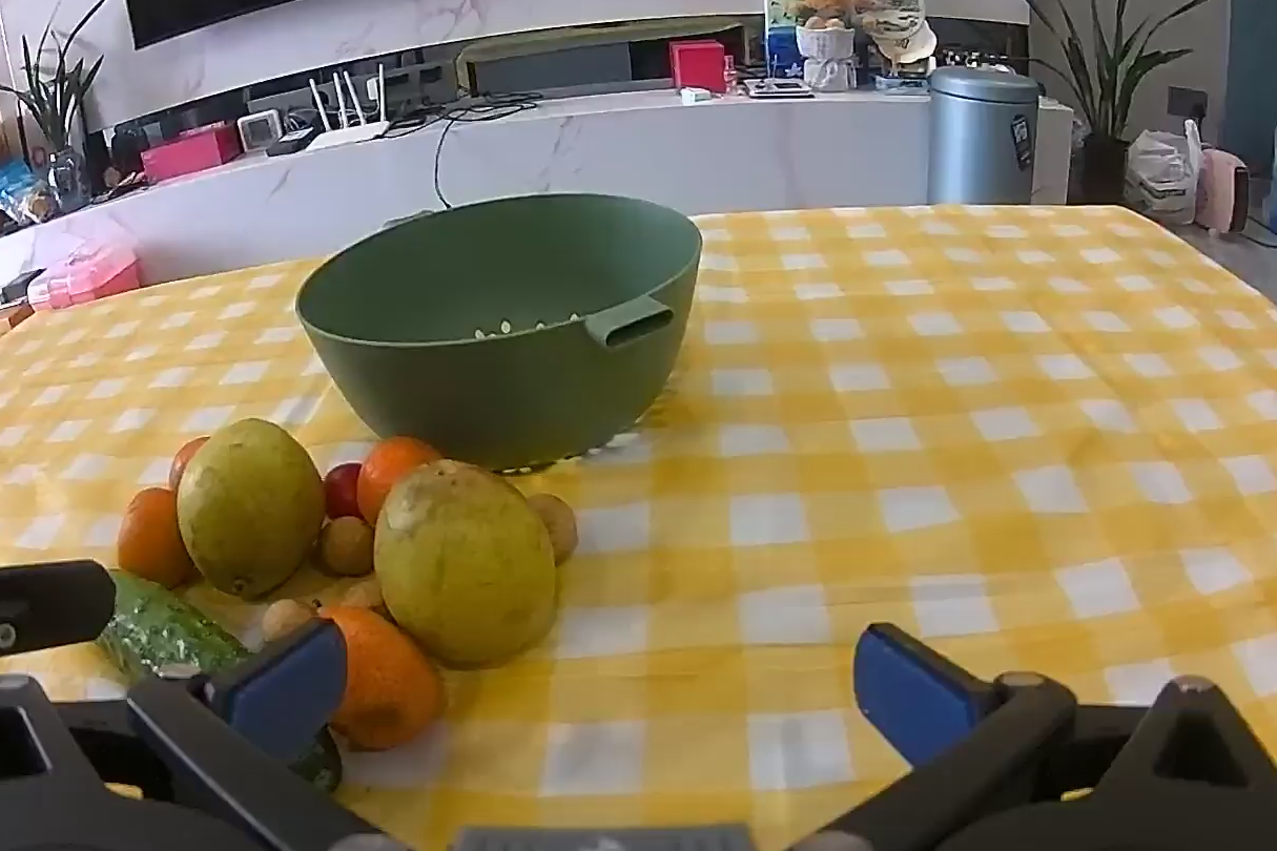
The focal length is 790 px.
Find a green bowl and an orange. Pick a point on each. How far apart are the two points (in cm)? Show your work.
Green bowl: pixel (589, 281), depth ≈ 45.2 cm
Orange: pixel (395, 693), depth ≈ 22.0 cm
Gap in the image plane ≈ 17.6 cm
Depth gap = 45.2 − 22.0 = 23.2 cm
Distance = √(gap in the image plane² + depth gap²) = √(17.6² + 23.2²) = 29.1 cm
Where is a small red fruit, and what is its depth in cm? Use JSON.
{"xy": [343, 479], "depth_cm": 32.6}
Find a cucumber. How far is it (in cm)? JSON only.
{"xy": [156, 626], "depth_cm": 23.8}
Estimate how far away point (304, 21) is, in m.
1.748
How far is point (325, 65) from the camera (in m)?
1.825
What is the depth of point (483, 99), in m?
1.902
